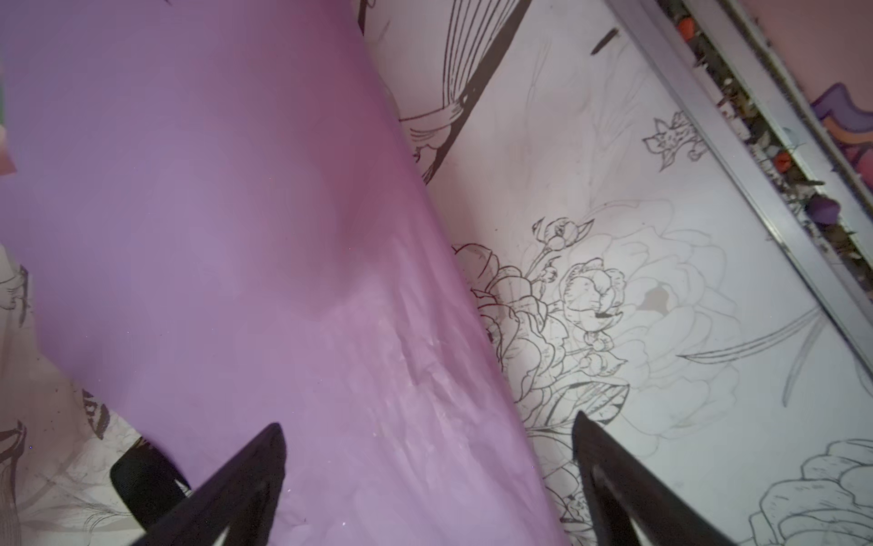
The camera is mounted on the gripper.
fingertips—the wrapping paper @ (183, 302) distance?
141 millimetres
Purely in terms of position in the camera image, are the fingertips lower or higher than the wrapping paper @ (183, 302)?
lower
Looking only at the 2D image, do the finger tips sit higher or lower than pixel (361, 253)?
lower
